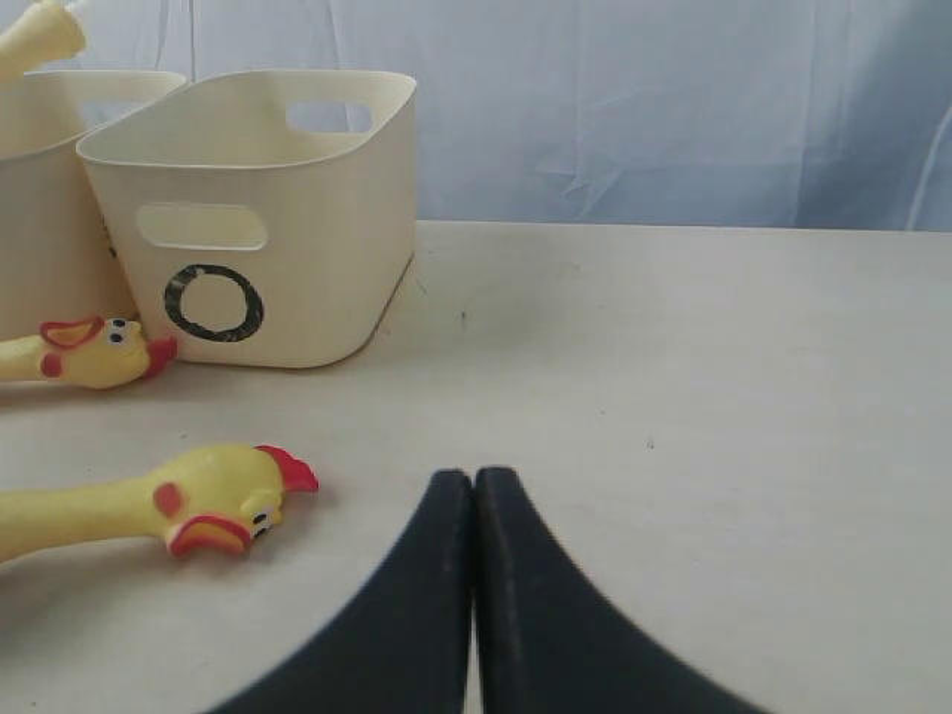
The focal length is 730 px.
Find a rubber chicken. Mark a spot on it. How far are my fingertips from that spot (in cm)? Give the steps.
Where the fingertips would meet: at (471, 520), depth: about 12.0 cm
Rubber chicken: at (94, 353), depth: about 44.7 cm
Ahead = object depth - fingertip depth = 44.7 - 12.0 = 32.7 cm
Right of the fingertips: about -22.9 cm
Down from the fingertips: about -1.5 cm
Total distance = sqrt(ahead^2 + right^2 + down^2) = sqrt(32.7^2 + (-22.9)^2 + (-1.5)^2) = 39.9 cm
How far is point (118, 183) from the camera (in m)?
0.414
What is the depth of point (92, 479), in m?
0.404
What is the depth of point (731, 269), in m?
0.598
